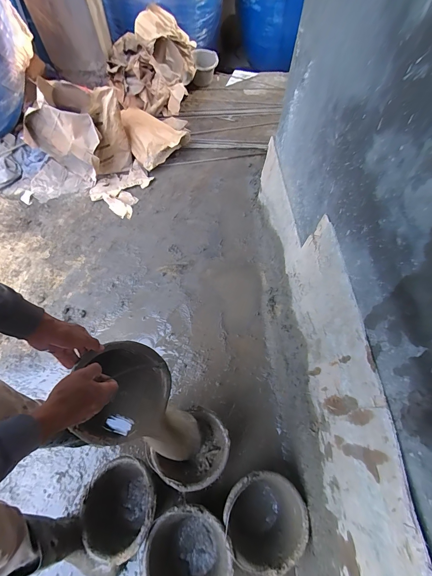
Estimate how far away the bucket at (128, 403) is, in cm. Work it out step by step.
Endpoints: (120, 340), (120, 445)
True size ~ 27.7 cm
Size in pixels = 445 - 340 = 105 px
Focal length ~ 280 px
Depth = focal length * true size / size in pixels = 280 * 27.7 / 105 = 73.9 cm
